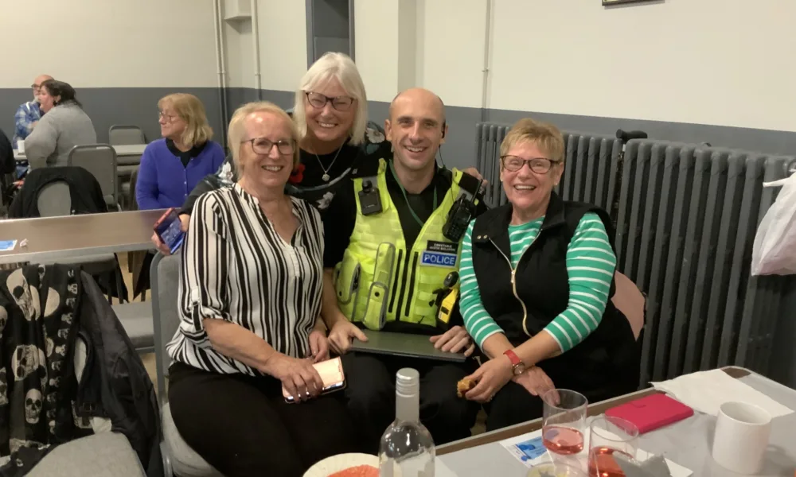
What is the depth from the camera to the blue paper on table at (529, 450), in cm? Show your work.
Edges: (517, 453), (542, 443)
Actual span across the line of sight ≈ 5.0 cm
Span in the image = √((542 - 517)² + (453 - 443)²) = 27 px
Focal length ≈ 590 px
Distance from the camera = focal length × actual span / span in the image = 590 × 5.0 / 27 = 109.3 cm
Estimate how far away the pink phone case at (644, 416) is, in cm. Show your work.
Edges: (605, 413), (693, 411)
Actual span across the line of sight ≈ 17.7 cm
Span in the image = √((693 - 605)² + (413 - 411)²) = 88 px
Distance from the camera = focal length × actual span / span in the image = 590 × 17.7 / 88 = 118.7 cm
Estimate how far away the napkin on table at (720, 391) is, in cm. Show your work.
Edges: (652, 383), (793, 412)
Actual span across the line of sight ≈ 31.1 cm
Span in the image = √((793 - 652)² + (412 - 383)²) = 144 px
Distance from the camera = focal length × actual span / span in the image = 590 × 31.1 / 144 = 127.4 cm
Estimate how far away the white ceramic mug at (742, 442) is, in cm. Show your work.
Edges: (748, 403), (735, 472)
Actual span across the line of sight ≈ 11.9 cm
Span in the image = √((748 - 735)² + (472 - 403)²) = 70 px
Distance from the camera = focal length × actual span / span in the image = 590 × 11.9 / 70 = 100.3 cm
